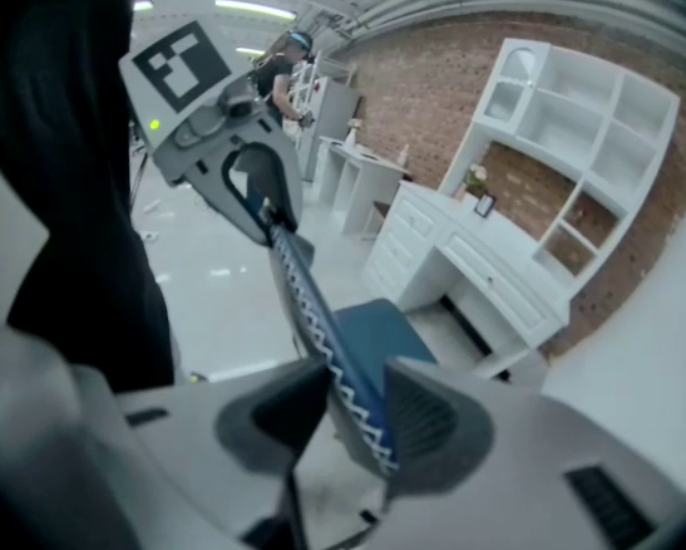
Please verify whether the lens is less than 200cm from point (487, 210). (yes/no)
yes

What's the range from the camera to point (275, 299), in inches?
It's 42.0in away.

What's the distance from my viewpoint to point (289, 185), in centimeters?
The camera is 17.1cm from point (289, 185).

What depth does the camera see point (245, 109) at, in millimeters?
Point (245, 109) sits about 107mm away.

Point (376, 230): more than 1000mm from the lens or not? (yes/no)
yes

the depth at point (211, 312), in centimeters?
89.6cm.

